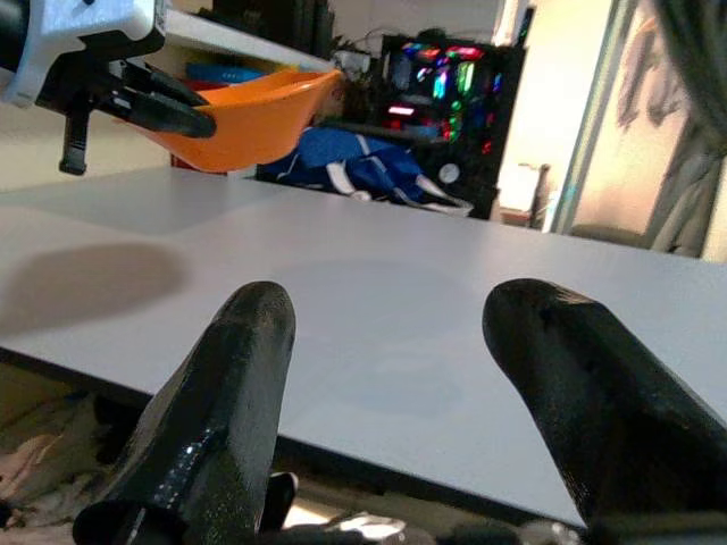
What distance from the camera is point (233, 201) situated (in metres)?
0.821

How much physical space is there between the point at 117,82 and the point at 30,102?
47mm

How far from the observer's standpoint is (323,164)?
1020mm

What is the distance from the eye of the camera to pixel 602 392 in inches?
2.63

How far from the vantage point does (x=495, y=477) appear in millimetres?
265

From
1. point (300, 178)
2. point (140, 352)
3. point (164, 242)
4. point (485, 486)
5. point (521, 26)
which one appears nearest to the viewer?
point (485, 486)

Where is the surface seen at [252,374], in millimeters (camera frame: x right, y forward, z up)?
(-17, 70, -16)

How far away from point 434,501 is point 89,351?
262 mm

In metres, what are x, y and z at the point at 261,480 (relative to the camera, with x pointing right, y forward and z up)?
(-0.017, 0.075, -0.034)

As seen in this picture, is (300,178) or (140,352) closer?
(140,352)

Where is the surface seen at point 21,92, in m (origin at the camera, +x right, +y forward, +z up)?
(-0.185, 0.245, 0.095)

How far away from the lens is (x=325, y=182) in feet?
3.401

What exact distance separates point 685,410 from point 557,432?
0.075 ft

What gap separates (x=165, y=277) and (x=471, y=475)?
0.358m

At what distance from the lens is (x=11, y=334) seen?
0.343 meters

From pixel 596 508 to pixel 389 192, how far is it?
1011mm

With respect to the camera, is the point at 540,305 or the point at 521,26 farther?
the point at 521,26

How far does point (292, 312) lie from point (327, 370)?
0.247m

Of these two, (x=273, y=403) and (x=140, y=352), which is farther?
(x=140, y=352)

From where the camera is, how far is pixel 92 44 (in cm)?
24.4

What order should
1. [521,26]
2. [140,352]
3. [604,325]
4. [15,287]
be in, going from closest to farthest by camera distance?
[604,325] < [140,352] < [15,287] < [521,26]

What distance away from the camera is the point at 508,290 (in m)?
0.095

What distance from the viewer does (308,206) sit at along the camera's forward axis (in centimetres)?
84.6
